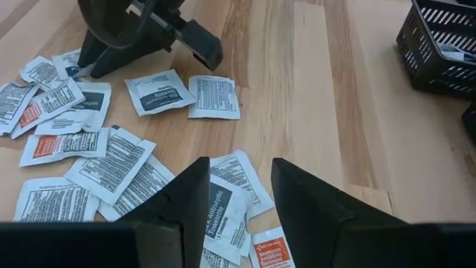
Q1. When adding a border on one side to centre the basket seen at (440,23), which side is left without a border, right or left?
A1. left

Q2. The basket seen at (440,23) would vanish from the frame earliest under a pan in which direction, right or left?
A2. left

